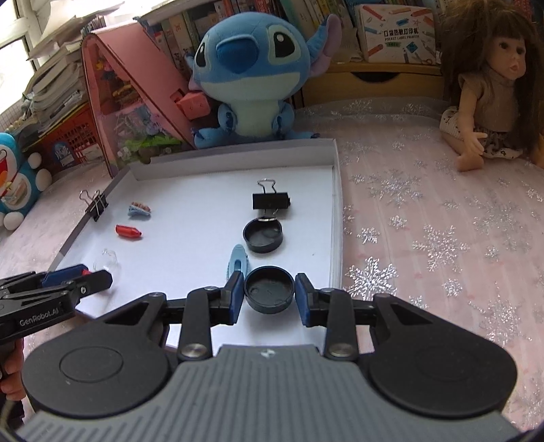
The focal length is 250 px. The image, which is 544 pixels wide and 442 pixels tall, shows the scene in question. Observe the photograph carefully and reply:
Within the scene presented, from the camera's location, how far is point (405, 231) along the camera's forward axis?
19.6cm

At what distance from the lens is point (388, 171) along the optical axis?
0.829 ft

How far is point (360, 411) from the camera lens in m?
0.04

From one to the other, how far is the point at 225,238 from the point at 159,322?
0.16 metres

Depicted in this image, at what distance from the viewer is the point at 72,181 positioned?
0.44 meters

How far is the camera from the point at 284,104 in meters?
0.29

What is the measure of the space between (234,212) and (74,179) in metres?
0.45

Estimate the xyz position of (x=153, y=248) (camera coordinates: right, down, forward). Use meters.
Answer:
(-0.119, 0.032, 0.240)

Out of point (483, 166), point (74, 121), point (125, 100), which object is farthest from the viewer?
point (74, 121)

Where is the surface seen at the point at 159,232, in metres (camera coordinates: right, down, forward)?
(-0.120, 0.016, 0.256)

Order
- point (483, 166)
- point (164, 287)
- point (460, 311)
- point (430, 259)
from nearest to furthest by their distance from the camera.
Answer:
point (460, 311), point (430, 259), point (164, 287), point (483, 166)

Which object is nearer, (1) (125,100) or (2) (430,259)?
(2) (430,259)

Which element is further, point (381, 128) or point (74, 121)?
point (74, 121)

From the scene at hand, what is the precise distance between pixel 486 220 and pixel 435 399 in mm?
228

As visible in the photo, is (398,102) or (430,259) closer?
(430,259)

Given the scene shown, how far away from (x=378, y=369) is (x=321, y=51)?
0.34 metres

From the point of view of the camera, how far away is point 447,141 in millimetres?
266

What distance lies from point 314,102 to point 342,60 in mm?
84

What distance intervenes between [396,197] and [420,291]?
0.10 meters

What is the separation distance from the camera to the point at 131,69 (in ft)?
0.82

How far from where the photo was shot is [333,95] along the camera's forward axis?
34.1 cm

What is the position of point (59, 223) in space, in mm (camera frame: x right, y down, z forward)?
(-367, 11, 329)

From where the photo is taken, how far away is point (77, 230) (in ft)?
0.82
